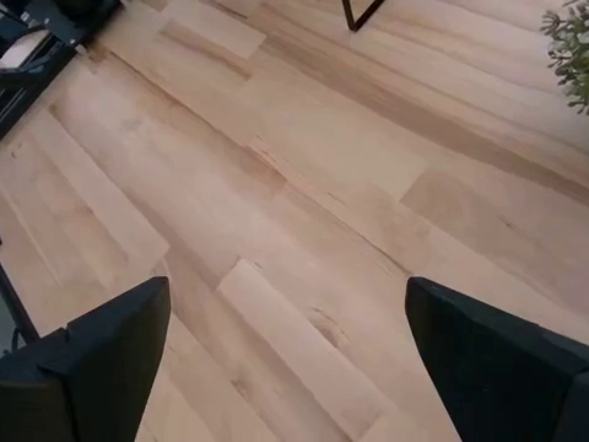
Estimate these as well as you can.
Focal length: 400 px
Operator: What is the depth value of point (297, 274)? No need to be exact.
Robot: approximately 39 centimetres
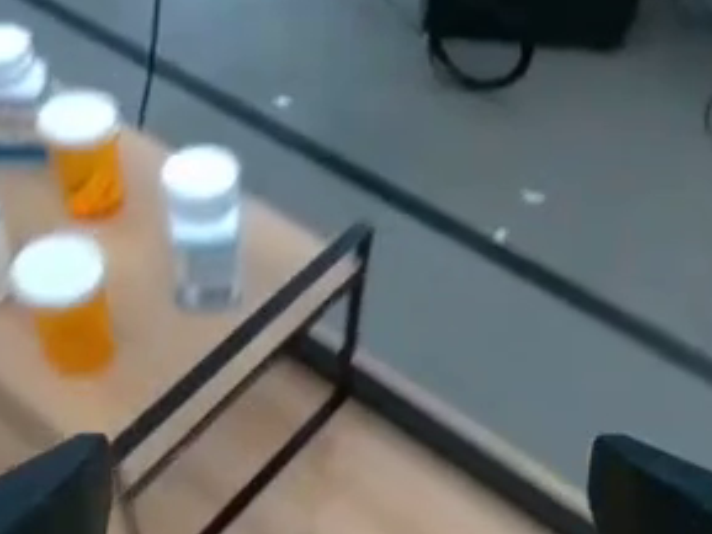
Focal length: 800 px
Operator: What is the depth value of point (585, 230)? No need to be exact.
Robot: approximately 202 centimetres
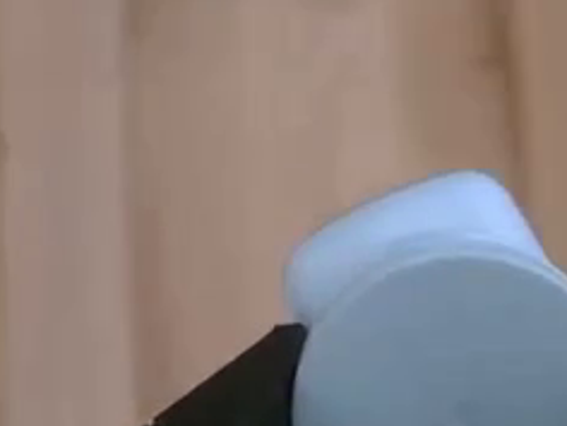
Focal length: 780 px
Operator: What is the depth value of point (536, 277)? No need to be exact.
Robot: approximately 9 centimetres
